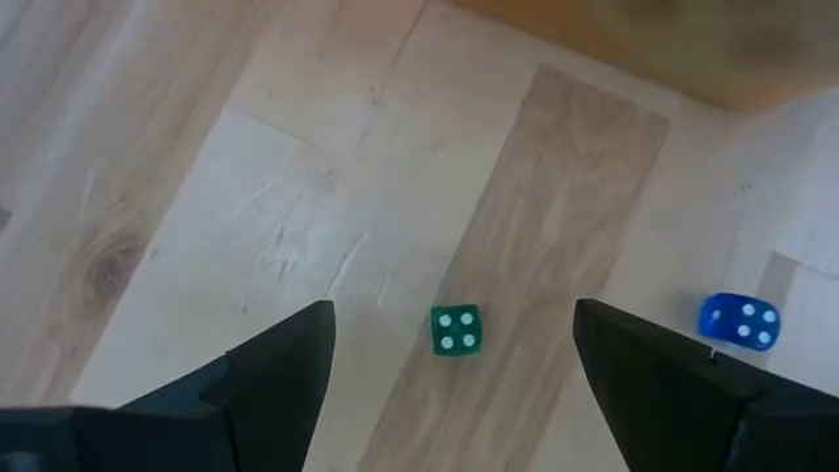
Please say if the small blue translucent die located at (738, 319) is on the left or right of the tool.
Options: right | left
right
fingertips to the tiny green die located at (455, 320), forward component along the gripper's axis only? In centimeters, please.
0.6 cm
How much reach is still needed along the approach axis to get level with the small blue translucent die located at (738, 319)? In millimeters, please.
6 mm
